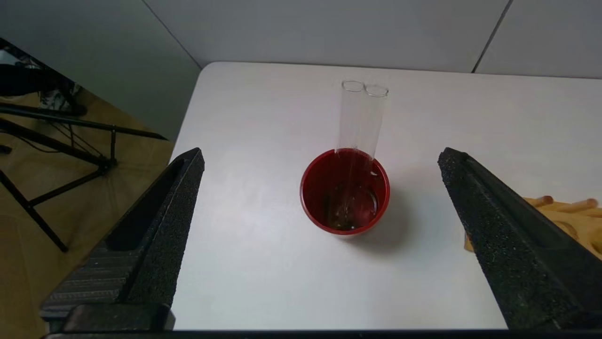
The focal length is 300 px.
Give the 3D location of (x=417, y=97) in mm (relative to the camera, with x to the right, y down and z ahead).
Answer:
(156, -90, 394)

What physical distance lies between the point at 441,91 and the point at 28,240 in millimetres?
1872

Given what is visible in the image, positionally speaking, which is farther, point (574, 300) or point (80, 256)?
point (80, 256)

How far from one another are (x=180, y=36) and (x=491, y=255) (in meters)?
0.47

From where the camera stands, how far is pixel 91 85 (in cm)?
72.8

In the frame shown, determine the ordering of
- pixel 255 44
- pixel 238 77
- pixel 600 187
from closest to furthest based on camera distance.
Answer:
pixel 600 187, pixel 255 44, pixel 238 77

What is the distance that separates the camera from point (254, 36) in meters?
0.40

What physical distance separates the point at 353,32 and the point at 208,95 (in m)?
0.24

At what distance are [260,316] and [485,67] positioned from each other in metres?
0.40

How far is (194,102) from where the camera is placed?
472mm

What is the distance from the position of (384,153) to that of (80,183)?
4.717ft

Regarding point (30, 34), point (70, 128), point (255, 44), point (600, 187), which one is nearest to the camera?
point (600, 187)

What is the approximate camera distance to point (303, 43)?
0.40 metres

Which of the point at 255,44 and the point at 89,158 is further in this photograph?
the point at 89,158

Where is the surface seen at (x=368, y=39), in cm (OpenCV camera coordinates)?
(8.5, -15.5, 36.9)

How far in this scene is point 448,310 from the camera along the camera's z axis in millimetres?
312

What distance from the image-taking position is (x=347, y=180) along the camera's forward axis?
36.0cm

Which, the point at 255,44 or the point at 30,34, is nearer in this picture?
the point at 255,44

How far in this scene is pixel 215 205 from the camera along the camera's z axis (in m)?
0.41

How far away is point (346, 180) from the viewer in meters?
0.36

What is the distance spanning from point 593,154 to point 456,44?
0.19 meters

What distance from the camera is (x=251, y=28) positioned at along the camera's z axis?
390mm

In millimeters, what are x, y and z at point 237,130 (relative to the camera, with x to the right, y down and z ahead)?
(-88, -53, 439)
